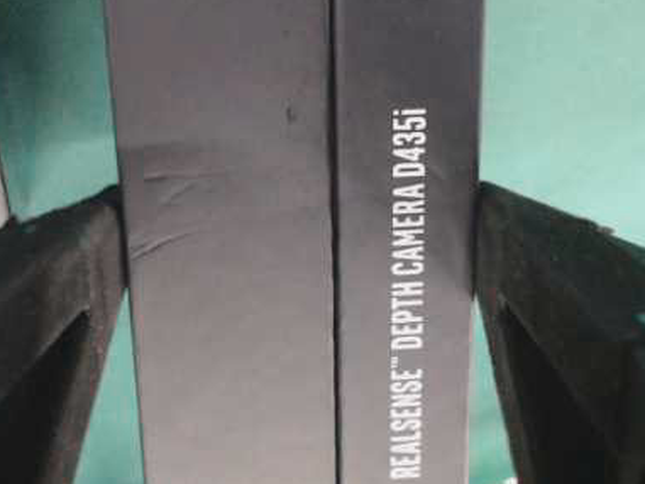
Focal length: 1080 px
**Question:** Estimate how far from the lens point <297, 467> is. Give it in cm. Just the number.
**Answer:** 16.8

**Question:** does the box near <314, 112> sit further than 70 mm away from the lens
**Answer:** Yes.

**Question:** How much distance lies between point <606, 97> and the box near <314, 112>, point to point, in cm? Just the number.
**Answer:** 18.6

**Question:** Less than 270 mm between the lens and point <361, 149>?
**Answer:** Yes.

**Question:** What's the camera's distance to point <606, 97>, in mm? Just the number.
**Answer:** 312

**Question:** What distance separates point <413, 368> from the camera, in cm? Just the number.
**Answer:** 16.3

